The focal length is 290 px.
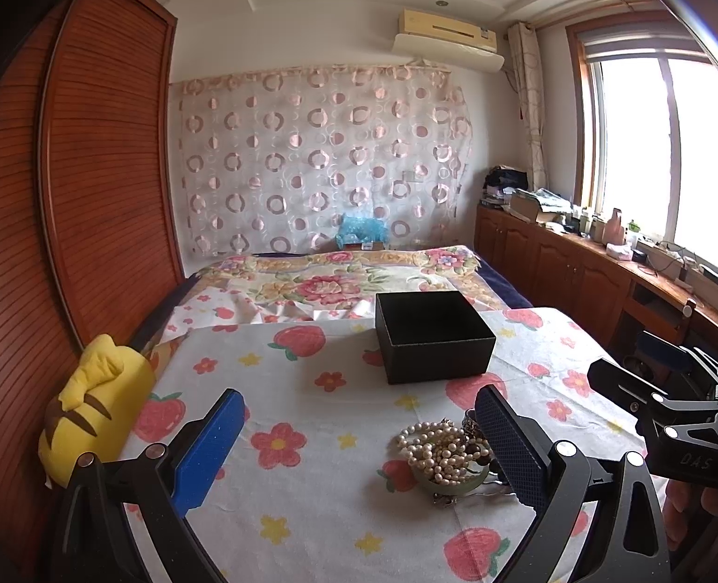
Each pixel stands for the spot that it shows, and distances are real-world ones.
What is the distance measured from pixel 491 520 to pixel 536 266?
1.77m

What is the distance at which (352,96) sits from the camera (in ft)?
5.75

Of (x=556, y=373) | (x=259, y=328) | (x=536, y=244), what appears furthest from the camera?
(x=536, y=244)

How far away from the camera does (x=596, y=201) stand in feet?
4.71

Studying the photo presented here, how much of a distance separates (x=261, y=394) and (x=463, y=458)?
22.6 cm

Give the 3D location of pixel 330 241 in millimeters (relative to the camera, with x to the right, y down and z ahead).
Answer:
(-220, -387, 2205)

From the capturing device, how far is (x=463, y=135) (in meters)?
1.94

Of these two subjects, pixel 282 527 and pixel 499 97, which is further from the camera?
pixel 499 97

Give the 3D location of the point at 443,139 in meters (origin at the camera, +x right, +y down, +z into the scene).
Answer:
(0.651, -1.190, 1.937)

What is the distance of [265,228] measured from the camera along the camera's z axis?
6.815 feet

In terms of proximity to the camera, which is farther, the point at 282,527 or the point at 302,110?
the point at 302,110

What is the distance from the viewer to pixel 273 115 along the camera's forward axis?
173.9cm

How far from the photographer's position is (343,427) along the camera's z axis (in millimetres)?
264

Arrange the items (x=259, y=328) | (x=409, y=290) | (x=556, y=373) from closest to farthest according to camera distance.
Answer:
1. (x=556, y=373)
2. (x=259, y=328)
3. (x=409, y=290)

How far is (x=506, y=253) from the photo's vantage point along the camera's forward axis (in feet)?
6.21

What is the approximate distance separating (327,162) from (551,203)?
156.7 centimetres

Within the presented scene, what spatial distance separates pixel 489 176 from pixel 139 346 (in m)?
2.49

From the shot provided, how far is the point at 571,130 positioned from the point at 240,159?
2422 mm

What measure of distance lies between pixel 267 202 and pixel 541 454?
2195 millimetres

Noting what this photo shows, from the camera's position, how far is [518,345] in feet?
1.24

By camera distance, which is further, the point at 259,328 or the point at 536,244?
the point at 536,244

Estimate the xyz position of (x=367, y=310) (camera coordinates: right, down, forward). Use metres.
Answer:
(0.031, 0.066, 0.999)

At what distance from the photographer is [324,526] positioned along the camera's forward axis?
0.17m
